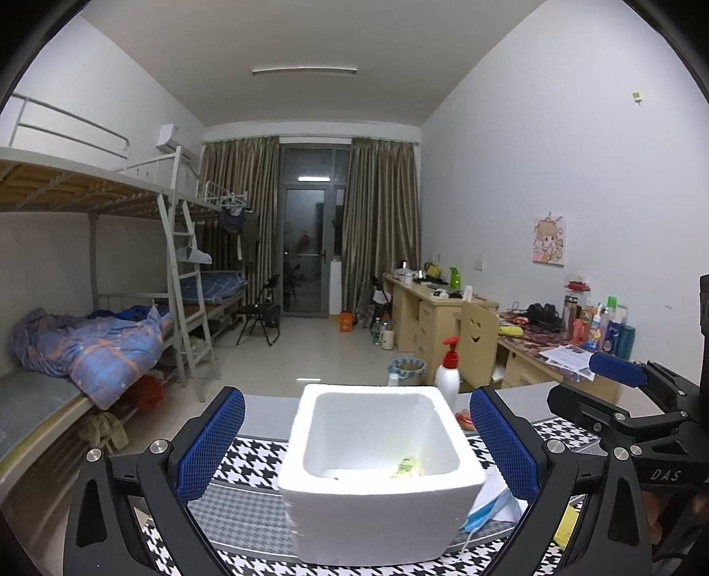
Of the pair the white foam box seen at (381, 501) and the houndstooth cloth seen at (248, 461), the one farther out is the houndstooth cloth.
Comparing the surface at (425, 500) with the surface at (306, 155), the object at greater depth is the surface at (306, 155).
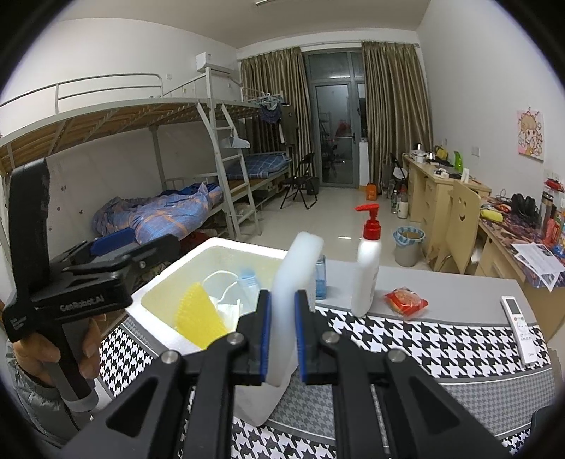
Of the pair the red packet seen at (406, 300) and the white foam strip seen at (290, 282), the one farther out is the red packet.
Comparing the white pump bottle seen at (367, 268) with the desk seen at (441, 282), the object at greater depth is the desk.
